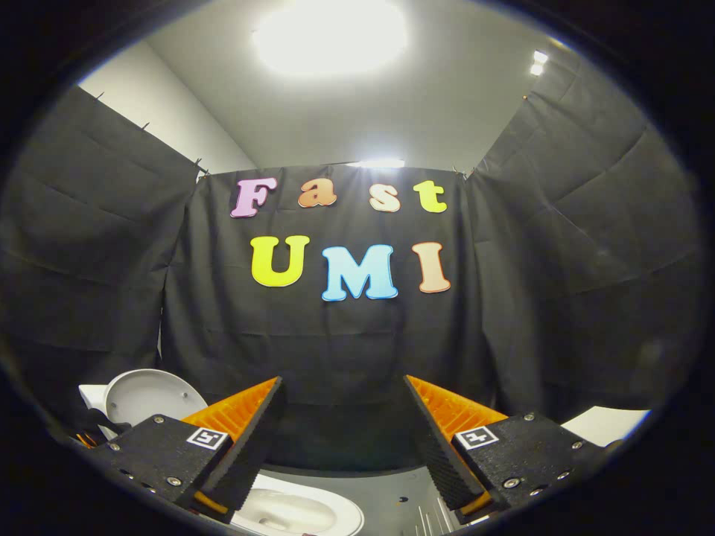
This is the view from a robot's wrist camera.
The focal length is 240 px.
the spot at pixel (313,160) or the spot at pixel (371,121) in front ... the spot at pixel (371,121)
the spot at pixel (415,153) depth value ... 3.00 m
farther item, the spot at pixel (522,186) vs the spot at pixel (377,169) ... the spot at pixel (377,169)
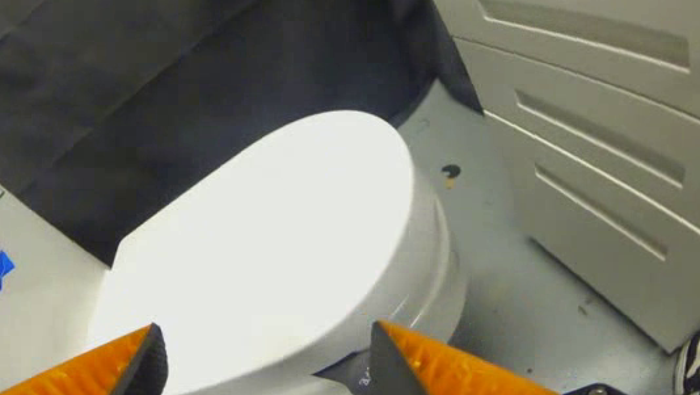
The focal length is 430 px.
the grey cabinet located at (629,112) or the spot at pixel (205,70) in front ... the grey cabinet located at (629,112)
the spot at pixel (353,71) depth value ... 1.08 m
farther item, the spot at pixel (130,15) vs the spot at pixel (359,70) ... the spot at pixel (359,70)
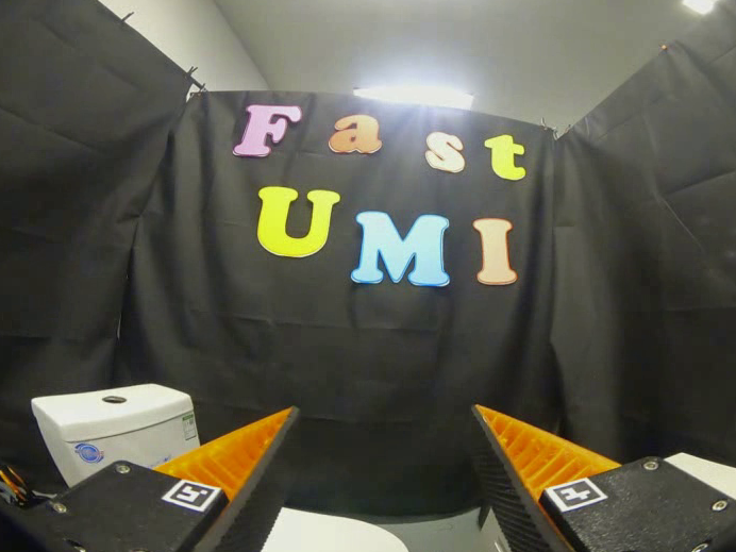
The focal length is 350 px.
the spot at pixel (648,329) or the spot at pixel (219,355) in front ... the spot at pixel (648,329)
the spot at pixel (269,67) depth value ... 2.91 m
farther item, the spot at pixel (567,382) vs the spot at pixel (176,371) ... the spot at pixel (176,371)
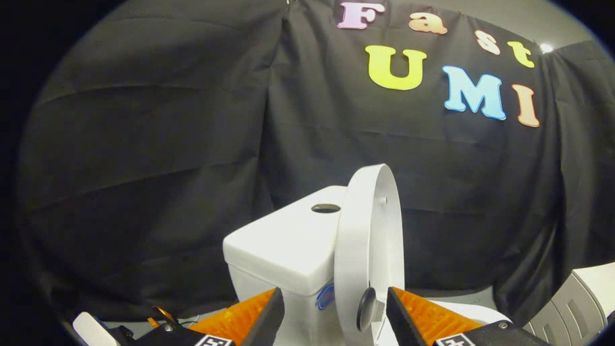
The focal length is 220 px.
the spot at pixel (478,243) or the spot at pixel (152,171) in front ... the spot at pixel (152,171)
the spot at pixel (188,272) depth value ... 0.75 m
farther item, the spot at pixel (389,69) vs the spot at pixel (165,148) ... the spot at pixel (389,69)
